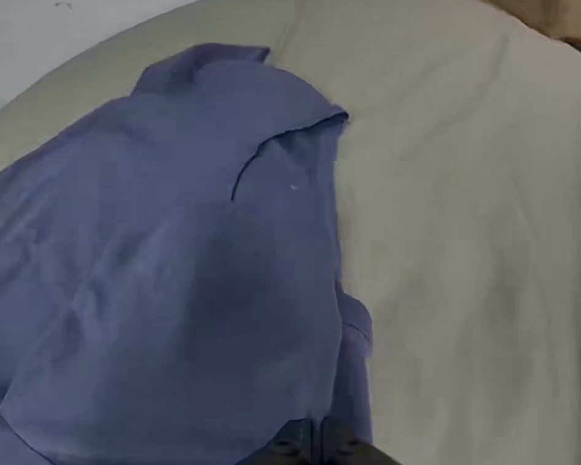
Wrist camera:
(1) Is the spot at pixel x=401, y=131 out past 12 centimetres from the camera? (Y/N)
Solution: Y.
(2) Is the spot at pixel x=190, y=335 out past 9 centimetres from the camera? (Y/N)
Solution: Y.
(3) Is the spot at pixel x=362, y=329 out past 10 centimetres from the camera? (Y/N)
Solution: Y.
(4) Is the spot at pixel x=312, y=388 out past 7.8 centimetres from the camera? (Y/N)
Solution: Y.
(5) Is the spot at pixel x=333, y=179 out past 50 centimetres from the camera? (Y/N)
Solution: N.
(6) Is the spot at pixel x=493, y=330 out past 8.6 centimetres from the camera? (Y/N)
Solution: Y.
